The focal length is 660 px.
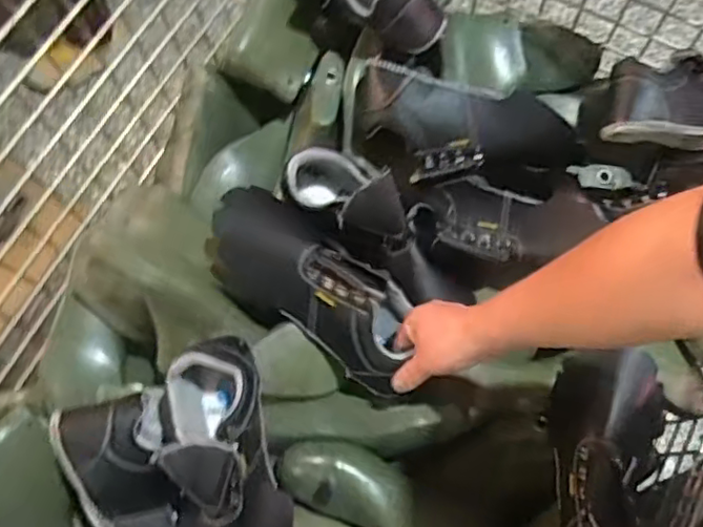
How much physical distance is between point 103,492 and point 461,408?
416 millimetres

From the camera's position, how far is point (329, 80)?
0.868 metres

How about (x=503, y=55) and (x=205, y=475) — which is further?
(x=503, y=55)

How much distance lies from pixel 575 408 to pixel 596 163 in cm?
31.7

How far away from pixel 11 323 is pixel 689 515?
0.829 metres

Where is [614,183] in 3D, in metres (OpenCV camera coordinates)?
(0.347, -0.106, 0.860)

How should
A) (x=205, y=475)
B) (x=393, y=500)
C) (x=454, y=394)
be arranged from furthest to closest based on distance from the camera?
(x=454, y=394) > (x=393, y=500) > (x=205, y=475)

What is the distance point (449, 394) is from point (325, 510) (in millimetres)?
203

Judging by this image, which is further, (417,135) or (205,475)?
(417,135)

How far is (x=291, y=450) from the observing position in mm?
771

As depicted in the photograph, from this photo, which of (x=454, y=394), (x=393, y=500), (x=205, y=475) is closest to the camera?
(x=205, y=475)

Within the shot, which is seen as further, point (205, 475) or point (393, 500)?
point (393, 500)

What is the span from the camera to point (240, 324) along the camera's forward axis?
785mm

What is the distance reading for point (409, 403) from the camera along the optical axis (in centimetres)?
76.3

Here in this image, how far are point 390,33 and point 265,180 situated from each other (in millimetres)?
265

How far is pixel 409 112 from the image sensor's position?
0.781m

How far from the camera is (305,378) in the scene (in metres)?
0.808

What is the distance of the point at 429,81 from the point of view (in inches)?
31.43

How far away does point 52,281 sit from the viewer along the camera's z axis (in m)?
0.868

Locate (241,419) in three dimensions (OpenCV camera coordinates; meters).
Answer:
(-0.109, 0.155, 0.663)

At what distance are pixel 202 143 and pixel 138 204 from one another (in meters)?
0.119

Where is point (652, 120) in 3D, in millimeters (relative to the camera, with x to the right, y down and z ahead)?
(362, -173, 784)

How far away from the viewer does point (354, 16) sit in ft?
2.765
